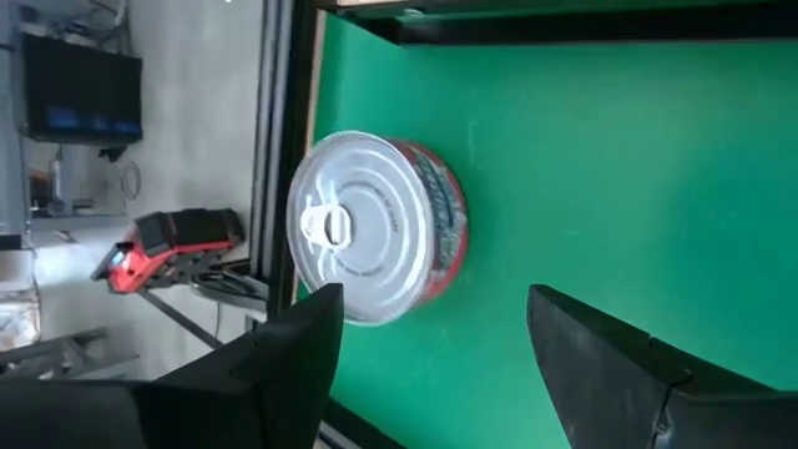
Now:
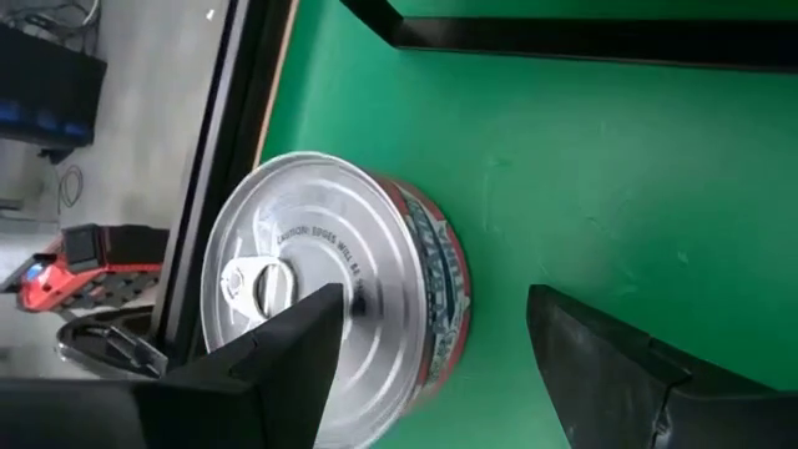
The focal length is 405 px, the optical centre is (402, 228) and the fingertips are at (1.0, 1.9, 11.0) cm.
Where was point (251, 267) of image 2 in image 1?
[319, 212]
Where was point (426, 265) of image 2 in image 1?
[431, 194]
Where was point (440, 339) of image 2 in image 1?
[445, 241]
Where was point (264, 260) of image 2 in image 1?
[328, 206]
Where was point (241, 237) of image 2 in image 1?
[310, 193]
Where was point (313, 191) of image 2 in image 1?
[358, 156]
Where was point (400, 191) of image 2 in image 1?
[412, 150]
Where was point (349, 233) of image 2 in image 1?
[382, 182]
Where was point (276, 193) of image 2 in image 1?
[335, 161]
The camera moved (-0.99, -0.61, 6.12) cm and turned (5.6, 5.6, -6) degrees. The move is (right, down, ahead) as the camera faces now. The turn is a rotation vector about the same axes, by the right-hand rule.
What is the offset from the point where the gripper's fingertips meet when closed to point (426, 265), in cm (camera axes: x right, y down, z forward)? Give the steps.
Same point in image 1: (431, 194)
Lens distortion: small
Corrected for the turn = (431, 194) rotated by (-5.6, -5.6, 6) degrees = (393, 235)
Disparity in x = 393 - 426 = -33 px
Pixels from centre = 393 - 402 = -9 px
Depth = (focal length * move right - pixels from centre * move ahead) / disparity = (405 * (-0.99) - (-9) * 6.12) / (-33) = (-400.95 - (-55.08)) / (-33) = -345.87 / (-33) = 10.5 cm
Right of the camera = (x - centre x) * depth / focal length = (426 - 402) * 10.5 / 405 = 0.6 cm
Down from the camera = (y - centre y) * depth / focal length = (265 - 228) * 10.5 / 405 = 1.0 cm
Offset = (right, down, depth) - fingertips = (0.6, 1.0, 10.5) - (1.0, 1.9, 11.0) = (-0.4, -0.9, -0.5) cm
Would closing now pinch that exact spot? maybe
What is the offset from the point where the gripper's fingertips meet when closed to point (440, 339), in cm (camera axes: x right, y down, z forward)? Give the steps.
Same point in image 1: (445, 241)
Lens distortion: small
Corrected for the turn = (445, 241) rotated by (-5.6, -5.6, 6) degrees = (402, 283)
Disparity in y = 283 - 339 = -56 px
Pixels from centre = 283 - 228 = 55 px
Depth = (focal length * move down - pixels from centre * move ahead) / disparity = (405 * (-0.61) - 55 * 6.12) / (-56) = (-247.05 - 336.6) / (-56) = -583.65 / (-56) = 10.4 cm
Right of the camera = (x - centre x) * depth / focal length = (440 - 402) * 10.4 / 405 = 1.0 cm
Down from the camera = (y - centre y) * depth / focal length = (339 - 228) * 10.4 / 405 = 2.9 cm
Offset = (right, down, depth) - fingertips = (1.0, 2.9, 10.4) - (1.0, 1.9, 11.0) = (0.0, 1.0, -0.6) cm
Would closing now pinch that exact spot? yes
